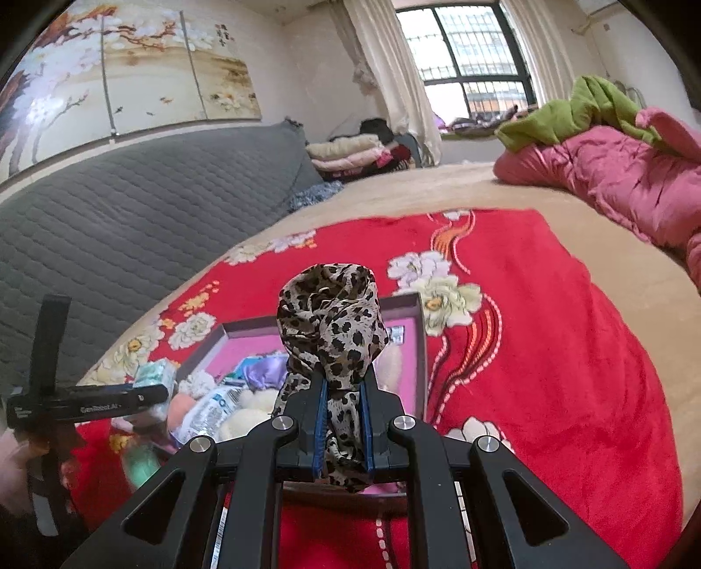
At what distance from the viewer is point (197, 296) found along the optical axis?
1.867ft

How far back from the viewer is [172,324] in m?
0.473

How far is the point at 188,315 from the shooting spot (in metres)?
0.496

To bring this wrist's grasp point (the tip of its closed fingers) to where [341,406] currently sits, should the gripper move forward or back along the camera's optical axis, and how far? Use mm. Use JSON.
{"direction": "back", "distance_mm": 30}

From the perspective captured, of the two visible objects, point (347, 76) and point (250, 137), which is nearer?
point (250, 137)

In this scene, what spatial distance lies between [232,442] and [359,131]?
2.855 m

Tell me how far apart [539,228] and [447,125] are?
9.080ft

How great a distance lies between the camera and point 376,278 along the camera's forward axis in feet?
1.378

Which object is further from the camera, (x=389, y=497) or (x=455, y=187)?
(x=455, y=187)

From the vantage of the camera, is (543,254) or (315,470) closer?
(315,470)

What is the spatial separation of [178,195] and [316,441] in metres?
1.009

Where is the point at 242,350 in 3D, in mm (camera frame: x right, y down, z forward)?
(-145, 71, 357)

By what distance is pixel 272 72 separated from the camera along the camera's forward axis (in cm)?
166.1

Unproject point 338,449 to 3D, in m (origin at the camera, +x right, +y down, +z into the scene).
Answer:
(-0.003, 0.058, 0.093)

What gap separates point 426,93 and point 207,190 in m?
2.175

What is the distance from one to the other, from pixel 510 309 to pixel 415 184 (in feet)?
3.173

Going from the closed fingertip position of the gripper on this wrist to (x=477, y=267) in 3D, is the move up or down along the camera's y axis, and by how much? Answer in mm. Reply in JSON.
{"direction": "up", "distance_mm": 84}

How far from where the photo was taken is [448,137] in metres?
2.207

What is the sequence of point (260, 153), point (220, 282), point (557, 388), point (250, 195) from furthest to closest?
1. point (260, 153)
2. point (250, 195)
3. point (220, 282)
4. point (557, 388)

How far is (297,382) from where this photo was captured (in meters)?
0.124

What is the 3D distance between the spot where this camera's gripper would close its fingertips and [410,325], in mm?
180

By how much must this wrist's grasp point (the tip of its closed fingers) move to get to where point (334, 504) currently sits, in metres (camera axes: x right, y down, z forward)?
(-0.008, 0.095, 0.008)

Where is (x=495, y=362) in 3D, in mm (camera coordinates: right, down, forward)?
(135, 56, 213)

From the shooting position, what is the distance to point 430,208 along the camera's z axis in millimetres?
698

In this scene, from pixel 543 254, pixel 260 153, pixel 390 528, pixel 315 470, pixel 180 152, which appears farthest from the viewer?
pixel 260 153

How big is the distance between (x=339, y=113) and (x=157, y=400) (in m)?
2.881

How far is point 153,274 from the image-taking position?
0.670 meters
